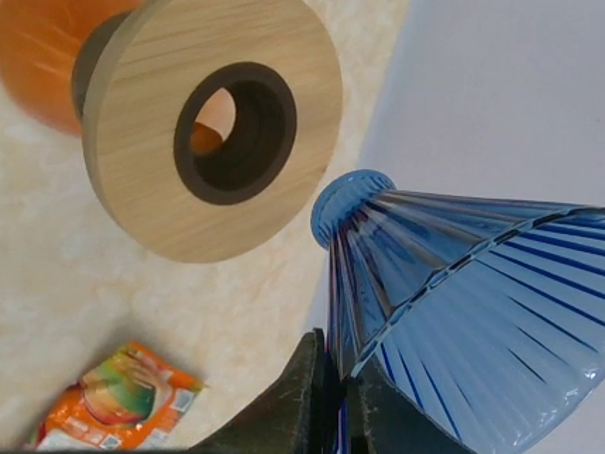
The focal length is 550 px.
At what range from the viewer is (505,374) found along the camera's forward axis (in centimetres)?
16.3

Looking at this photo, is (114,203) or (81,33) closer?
(114,203)

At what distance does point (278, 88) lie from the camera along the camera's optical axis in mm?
238

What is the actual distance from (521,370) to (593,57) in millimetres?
314

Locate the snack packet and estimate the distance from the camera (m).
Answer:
(114, 396), 0.411 m

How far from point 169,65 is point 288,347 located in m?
0.432

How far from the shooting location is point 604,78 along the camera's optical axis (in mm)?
383

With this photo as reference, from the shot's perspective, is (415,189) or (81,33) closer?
(81,33)

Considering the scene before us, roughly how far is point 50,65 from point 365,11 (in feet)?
0.847

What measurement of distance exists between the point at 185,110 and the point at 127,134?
2.3cm

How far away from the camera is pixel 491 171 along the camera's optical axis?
448 millimetres

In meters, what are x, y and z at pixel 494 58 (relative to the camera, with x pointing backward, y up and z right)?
(-0.443, 0.135, 0.154)

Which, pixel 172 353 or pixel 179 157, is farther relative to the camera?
pixel 172 353

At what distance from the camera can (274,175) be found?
0.260 meters

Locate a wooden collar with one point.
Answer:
(213,114)

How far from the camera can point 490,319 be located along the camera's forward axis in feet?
0.539

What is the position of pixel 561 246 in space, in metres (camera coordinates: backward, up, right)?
(-0.146, -0.005, 0.071)

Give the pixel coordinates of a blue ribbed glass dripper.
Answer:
[494,312]

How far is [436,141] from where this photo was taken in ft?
1.588

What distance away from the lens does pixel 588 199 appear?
0.393m
